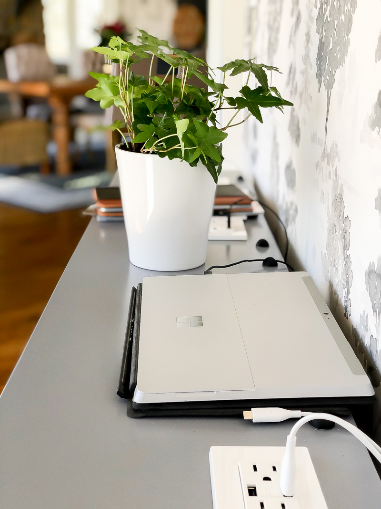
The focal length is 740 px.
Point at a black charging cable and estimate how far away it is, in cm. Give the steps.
Pixel: (265, 264)
Edge pixels: (204, 272), (290, 265)
Size in the image = √((290 - 204)² + (272 - 265)²) = 86 px
True size ≈ 9.3 cm
Depth = focal length · true size / size in the image = 740 · 9.3 / 86 = 80.0 cm
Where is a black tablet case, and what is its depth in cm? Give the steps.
Pixel: (218, 407)
Edge pixels: (122, 366), (368, 423)
Size in the image = √((368 - 122)² + (423 - 366)²) = 253 px
True size ≈ 20.0 cm
Depth = focal length · true size / size in the image = 740 · 20.0 / 253 = 58.5 cm
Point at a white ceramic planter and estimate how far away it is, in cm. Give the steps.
Pixel: (165, 211)
Edge pixels: (149, 154), (181, 270)
Size in the image = √((181 - 149)² + (270 - 154)²) = 120 px
True size ≈ 12.4 cm
Depth = focal length · true size / size in the image = 740 · 12.4 / 120 = 76.5 cm
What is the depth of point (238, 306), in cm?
67.8
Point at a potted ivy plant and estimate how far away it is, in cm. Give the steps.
Pixel: (173, 144)
Edge pixels: (163, 268), (179, 51)
Size in the image = √((179 - 163)² + (268 - 51)²) = 218 px
True size ≈ 22.1 cm
Depth = focal length · true size / size in the image = 740 · 22.1 / 218 = 75.0 cm
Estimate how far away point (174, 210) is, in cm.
76.4
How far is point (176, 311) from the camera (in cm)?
67.1
